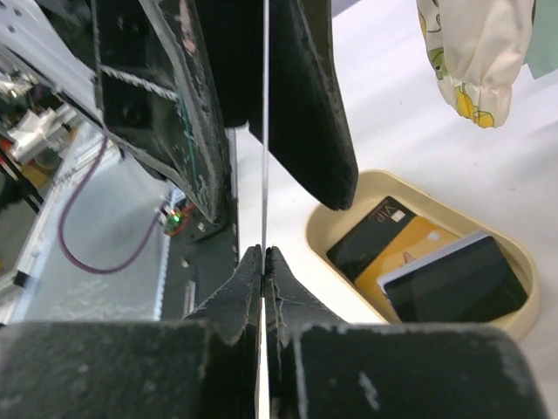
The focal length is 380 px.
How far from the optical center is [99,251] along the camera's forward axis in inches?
25.32

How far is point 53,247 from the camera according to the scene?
75.8cm

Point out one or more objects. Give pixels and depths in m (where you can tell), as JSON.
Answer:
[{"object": "tray", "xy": [530, 292], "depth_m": 0.255}, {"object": "card", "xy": [264, 158]}]

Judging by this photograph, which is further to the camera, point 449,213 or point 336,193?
point 449,213

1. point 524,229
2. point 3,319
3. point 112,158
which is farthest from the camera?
point 112,158

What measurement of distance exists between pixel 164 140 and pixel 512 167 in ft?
1.051

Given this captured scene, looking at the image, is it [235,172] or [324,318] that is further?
[235,172]

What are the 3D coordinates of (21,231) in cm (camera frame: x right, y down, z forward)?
(-224.7, 19.4, 319.6)

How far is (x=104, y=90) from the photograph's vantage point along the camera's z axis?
0.436 feet

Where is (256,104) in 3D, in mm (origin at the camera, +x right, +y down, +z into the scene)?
(-10, -45, 160)

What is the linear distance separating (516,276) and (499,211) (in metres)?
0.072

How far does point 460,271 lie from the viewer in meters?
0.276

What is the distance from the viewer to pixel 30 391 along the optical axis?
30 mm

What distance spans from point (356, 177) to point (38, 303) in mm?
730

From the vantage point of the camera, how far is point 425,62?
471mm

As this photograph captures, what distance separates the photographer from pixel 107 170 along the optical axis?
2.745 feet

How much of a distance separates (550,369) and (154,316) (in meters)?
0.398

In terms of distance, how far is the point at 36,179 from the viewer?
3.405m
